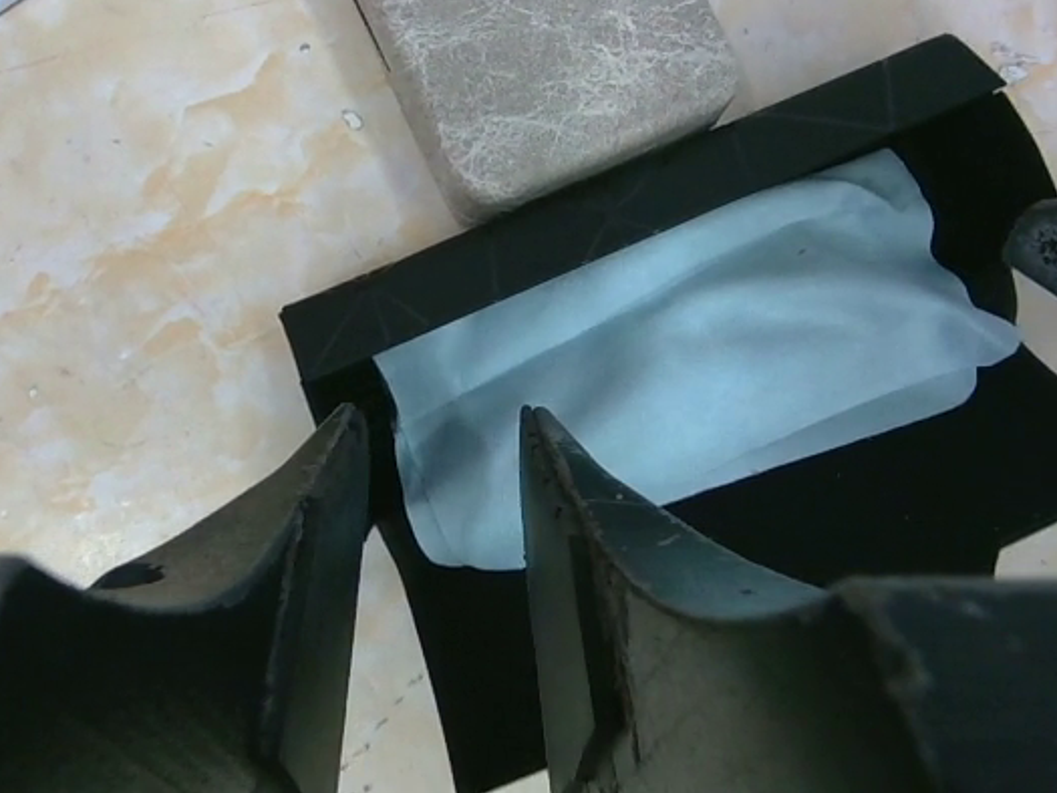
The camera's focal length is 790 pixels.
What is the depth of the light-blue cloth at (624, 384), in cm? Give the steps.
Actual size ~ 13.3 cm
Edge pixels: (399, 467), (944, 269)
Apparent size = sqrt((944 - 399)**2 + (467 - 269)**2) = 580 px
Distance from the camera = focal length * actual size / apparent size = 790 * 13.3 / 580 = 18.1 cm
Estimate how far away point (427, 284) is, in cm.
16.2
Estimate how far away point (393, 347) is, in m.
0.159
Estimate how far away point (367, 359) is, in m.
0.159
